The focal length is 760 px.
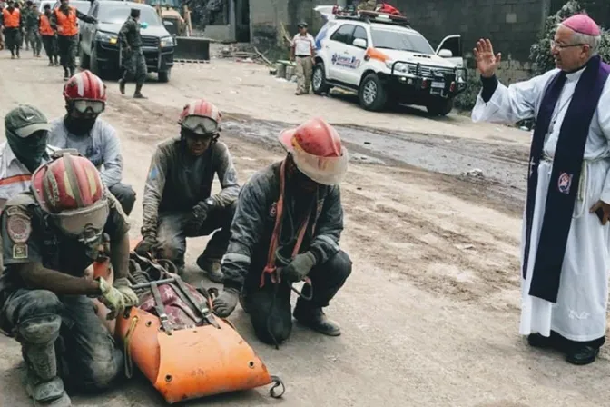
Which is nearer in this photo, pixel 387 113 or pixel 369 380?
pixel 369 380

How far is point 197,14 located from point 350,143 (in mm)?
31661

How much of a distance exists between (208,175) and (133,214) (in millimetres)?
1882

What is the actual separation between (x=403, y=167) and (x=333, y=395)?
23.1ft

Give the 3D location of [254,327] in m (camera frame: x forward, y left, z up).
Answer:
(4.70, 0.31, -0.77)

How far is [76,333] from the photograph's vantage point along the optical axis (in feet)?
12.5

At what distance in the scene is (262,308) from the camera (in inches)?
182

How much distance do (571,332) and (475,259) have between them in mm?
2009

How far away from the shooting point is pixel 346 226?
735 centimetres

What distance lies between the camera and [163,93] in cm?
1734

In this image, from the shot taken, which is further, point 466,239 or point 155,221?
point 466,239

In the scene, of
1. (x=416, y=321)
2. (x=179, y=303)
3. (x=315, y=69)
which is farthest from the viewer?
(x=315, y=69)

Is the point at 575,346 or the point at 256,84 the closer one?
the point at 575,346

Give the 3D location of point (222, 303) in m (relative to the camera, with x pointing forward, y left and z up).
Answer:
(4.22, 0.46, -0.56)

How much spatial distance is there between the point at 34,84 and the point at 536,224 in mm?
14846

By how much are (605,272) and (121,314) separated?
288 cm

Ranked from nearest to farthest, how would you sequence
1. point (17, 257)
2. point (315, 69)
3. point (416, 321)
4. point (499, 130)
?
point (17, 257) < point (416, 321) < point (499, 130) < point (315, 69)

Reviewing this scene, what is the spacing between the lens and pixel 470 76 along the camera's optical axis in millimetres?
20125

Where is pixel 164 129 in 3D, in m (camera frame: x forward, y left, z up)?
(12.38, 2.29, 1.21)

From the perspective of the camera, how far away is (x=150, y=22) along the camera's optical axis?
1912cm

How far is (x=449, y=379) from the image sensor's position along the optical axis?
430 cm

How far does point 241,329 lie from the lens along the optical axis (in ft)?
15.8

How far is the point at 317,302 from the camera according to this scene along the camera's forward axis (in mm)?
4824
